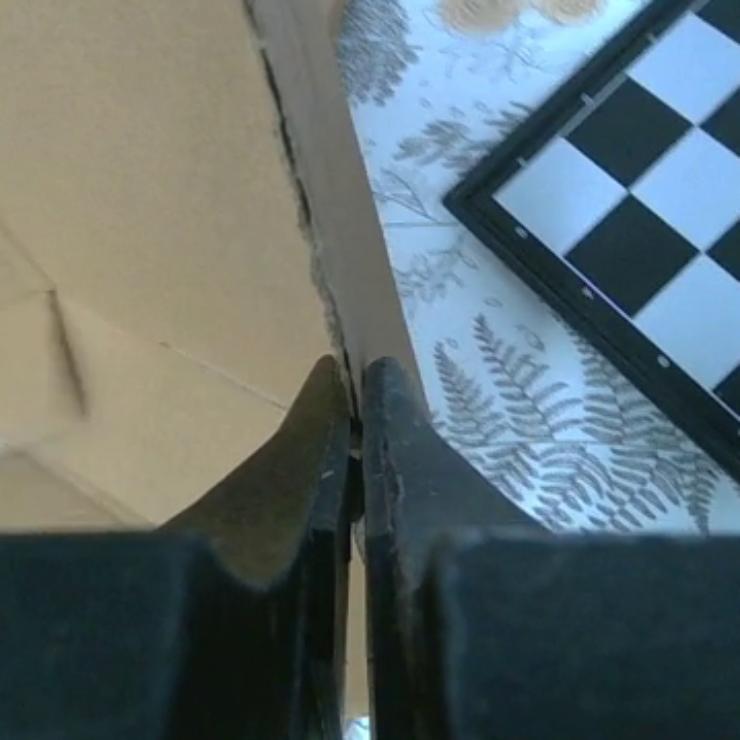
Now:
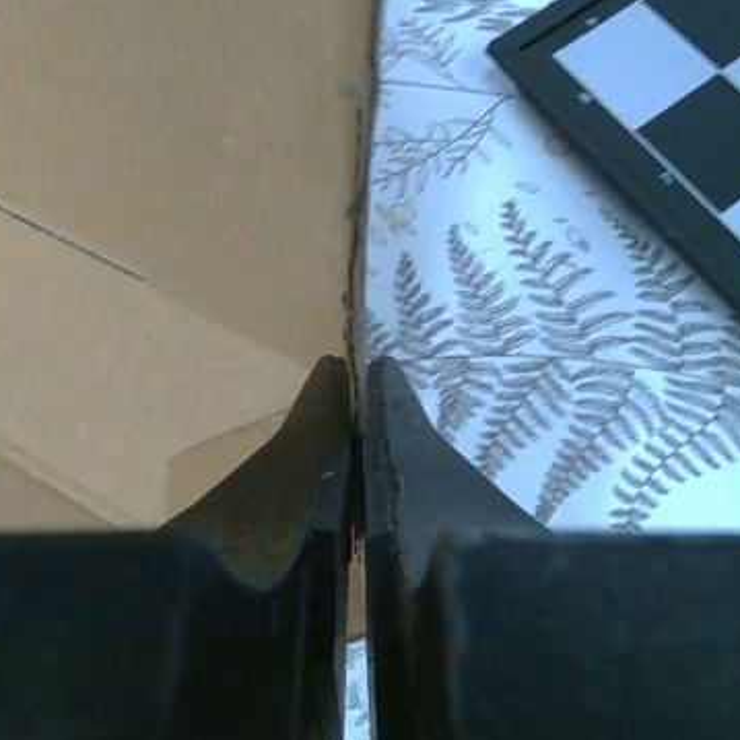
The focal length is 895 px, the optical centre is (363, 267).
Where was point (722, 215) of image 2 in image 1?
[633, 319]
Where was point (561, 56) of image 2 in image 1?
[500, 198]
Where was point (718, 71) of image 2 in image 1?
[628, 191]
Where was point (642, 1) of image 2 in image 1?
[563, 137]
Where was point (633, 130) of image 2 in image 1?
[561, 256]
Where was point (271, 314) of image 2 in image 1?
hidden
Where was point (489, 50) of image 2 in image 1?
[444, 201]
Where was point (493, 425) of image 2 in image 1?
hidden
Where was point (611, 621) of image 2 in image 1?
on the gripper
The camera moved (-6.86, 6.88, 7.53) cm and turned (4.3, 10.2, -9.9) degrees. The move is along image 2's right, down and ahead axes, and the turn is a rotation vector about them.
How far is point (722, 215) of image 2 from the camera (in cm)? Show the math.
Match in image 1: (633, 319)
Lens distortion: small
With the camera's turn undone = (633, 319) rotated by (-4.3, -10.2, 9.9) degrees = (450, 415)
Parallax in x = 450 − 722 = -272 px
Pixels from centre = 450 − 363 = 87 px
Depth = (focal length × move right − pixels from centre × move ahead) / parallax = (895 × (-6.86) − 87 × 7.53) / (-272) = (-6139.7 − 655.11) / (-272) = -6794.81 / (-272) = 25.0 cm
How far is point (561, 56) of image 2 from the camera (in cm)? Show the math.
Match in image 1: (500, 198)
Lens distortion: small
With the camera's turn undone = (500, 198) rotated by (-4.3, -10.2, 9.9) degrees = (344, 276)
Parallax in y = 276 − 56 = 220 px
Pixels from centre = 276 − 267 = 9 px
Depth = (focal length × move down − pixels from centre × move ahead) / parallax = (895 × 6.88 − 9 × 7.53) / 220 = (6157.6 − 67.77) / 220 = 6089.83 / 220 = 27.7 cm
